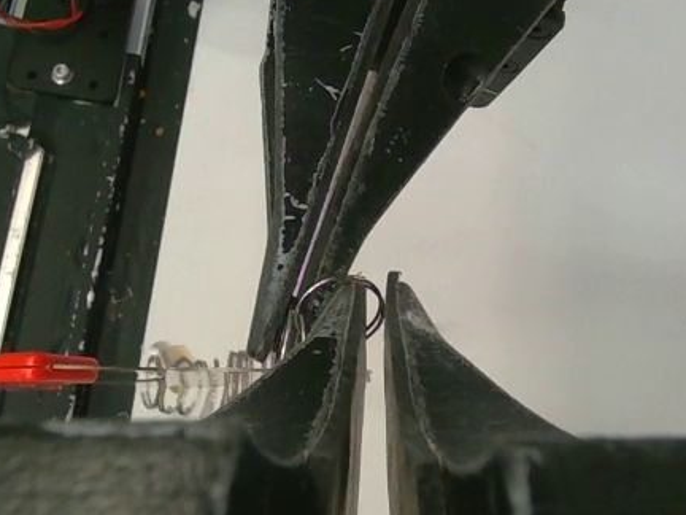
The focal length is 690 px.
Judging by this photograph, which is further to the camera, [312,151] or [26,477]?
[312,151]

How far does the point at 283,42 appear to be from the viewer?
0.117m

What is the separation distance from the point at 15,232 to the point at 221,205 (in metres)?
0.132

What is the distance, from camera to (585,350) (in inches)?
20.39

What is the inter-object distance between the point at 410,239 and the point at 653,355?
0.214 metres

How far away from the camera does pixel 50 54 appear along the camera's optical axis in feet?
1.556

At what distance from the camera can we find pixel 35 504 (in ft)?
0.106

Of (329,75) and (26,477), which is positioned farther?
(329,75)

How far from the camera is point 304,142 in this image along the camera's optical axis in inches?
5.02

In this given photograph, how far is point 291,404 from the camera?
0.083m

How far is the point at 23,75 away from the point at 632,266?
0.475m

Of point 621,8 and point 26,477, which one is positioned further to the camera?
point 621,8

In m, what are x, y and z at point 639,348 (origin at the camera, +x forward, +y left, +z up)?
(0.527, -0.232, -0.071)

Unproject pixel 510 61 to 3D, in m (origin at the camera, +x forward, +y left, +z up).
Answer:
(0.139, -0.035, 0.041)

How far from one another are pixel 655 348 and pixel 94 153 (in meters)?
0.443

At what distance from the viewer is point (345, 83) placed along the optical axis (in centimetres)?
12.1

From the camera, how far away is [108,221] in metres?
0.468

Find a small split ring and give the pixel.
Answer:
(380,305)
